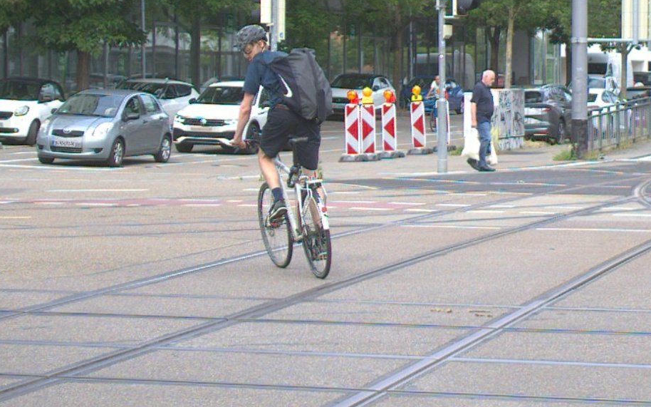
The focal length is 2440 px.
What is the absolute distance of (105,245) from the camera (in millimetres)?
22137

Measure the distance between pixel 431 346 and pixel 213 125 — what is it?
41.6m

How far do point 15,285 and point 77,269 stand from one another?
1528mm

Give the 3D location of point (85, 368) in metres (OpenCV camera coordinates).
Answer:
(-1.26, 0.86, 12.93)

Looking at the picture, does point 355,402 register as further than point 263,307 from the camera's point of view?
No

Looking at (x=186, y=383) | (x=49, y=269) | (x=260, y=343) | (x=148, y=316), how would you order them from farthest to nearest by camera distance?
(x=49, y=269), (x=148, y=316), (x=260, y=343), (x=186, y=383)

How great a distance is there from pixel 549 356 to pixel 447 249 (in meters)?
8.24

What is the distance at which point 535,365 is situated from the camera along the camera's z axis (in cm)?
1317

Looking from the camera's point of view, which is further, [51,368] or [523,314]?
[523,314]

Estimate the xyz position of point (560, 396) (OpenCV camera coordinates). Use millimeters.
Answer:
(1140, 932, 11888)

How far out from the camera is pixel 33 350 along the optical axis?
1376 cm

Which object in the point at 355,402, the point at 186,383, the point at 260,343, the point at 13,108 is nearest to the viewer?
the point at 355,402

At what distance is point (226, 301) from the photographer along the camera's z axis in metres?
16.8

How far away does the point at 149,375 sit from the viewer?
12663 mm

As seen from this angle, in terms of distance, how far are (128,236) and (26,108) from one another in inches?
1366

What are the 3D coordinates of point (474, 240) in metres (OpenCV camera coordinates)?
(1.42, 0.35, 23.24)

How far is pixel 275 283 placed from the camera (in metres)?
18.4

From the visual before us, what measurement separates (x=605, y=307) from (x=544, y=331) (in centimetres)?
168

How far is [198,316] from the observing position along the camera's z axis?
15764 mm

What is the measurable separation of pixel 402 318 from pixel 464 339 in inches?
46.2

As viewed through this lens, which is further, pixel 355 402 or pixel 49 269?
pixel 49 269

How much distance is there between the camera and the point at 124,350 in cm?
1347

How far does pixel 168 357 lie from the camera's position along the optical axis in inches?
530
